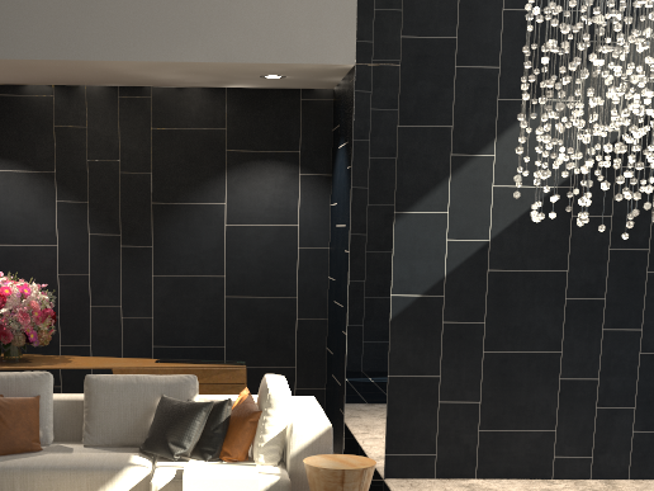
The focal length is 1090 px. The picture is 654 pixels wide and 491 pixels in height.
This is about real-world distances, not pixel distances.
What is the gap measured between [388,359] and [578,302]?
1367 mm

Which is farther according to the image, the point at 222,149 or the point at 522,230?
the point at 222,149

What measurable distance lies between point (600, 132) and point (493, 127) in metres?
1.16

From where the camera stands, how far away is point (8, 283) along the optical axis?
313 inches

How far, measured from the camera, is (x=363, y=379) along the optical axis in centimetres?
765

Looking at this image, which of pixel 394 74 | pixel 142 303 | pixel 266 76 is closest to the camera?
pixel 394 74

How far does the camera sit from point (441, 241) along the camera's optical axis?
7.69 m

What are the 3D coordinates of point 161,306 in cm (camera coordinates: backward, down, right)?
(-879, 48, -132)

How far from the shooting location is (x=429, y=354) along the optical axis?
7.70 metres

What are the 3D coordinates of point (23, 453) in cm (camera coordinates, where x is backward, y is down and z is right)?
(-624, 120, -179)

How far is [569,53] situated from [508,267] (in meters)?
1.42

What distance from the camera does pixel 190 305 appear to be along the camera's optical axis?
8.81 meters

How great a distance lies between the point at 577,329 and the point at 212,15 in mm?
3242

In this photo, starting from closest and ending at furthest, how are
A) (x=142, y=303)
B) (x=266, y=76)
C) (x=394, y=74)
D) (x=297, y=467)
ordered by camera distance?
(x=297, y=467)
(x=394, y=74)
(x=266, y=76)
(x=142, y=303)

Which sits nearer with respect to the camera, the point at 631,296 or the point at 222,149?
the point at 631,296

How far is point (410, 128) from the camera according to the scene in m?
7.66

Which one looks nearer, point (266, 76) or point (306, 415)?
point (306, 415)

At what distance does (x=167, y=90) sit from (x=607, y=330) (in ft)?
12.3

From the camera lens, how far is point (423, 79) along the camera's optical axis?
302 inches

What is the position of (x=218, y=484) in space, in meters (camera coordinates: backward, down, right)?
(-5.55, 1.22, -0.56)

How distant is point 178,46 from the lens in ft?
24.6

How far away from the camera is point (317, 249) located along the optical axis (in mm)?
8906

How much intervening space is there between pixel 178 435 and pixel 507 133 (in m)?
3.13
